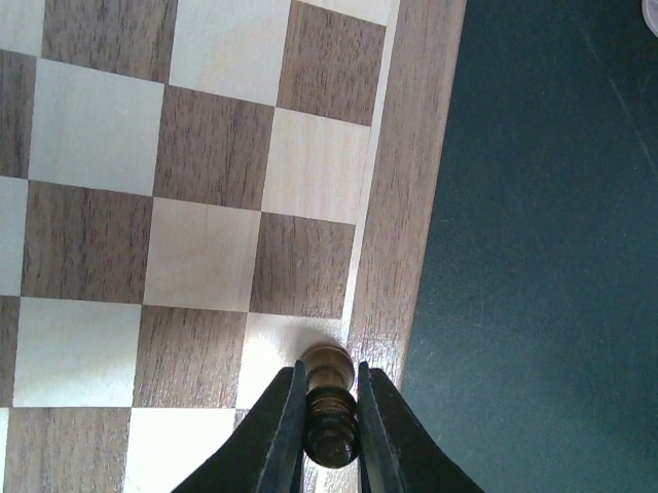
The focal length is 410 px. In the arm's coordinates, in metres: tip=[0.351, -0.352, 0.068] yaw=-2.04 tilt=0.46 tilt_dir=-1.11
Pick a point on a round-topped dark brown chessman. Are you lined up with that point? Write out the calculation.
Round-topped dark brown chessman: pixel (330, 426)
Spot straight below the gripper: (333, 388)
Offset right in the image ≈ -0.004 m
Offset up in the image ≈ -0.003 m
Image right, in the arm's axes = (cos(yaw), sin(yaw)) = (cos(-2.04), sin(-2.04)) = (-0.452, -0.892)
Image up, in the arm's axes = (-sin(yaw), cos(yaw)) = (0.892, -0.452)
Move = offset right × image right + offset up × image up = -0.004 × (-0.452, -0.892) + (-0.003) × (0.892, -0.452) = (-0.001, 0.005) m
Target = tip + move = (0.351, -0.352) + (-0.001, 0.005) = (0.350, -0.347) m
Length of the move = √((-0.001)² + 0.005²) = 0.005 m
Lined up (within 0.02 m)? 0.005 < 0.02, so yes
